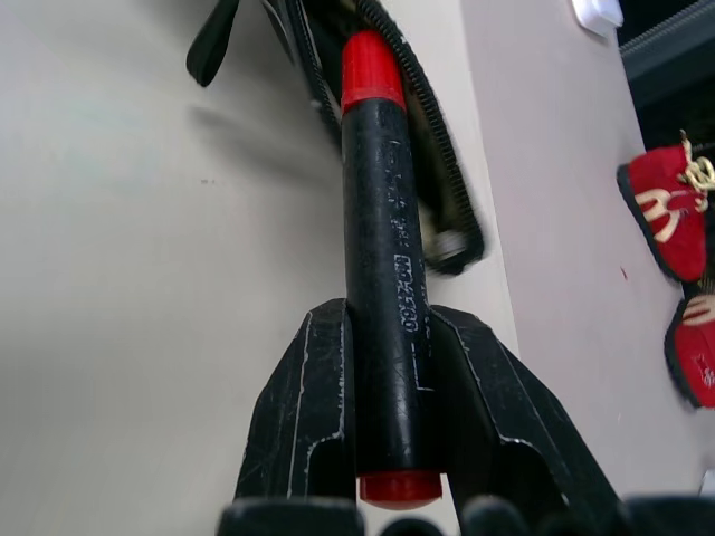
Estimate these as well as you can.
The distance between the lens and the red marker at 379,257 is 9 cm.
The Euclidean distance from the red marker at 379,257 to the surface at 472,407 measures 4 cm.
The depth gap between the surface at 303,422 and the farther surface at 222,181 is 15 cm.
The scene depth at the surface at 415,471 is 7 cm.
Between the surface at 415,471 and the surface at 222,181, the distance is 17 cm.
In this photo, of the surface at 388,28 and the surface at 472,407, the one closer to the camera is the surface at 472,407.
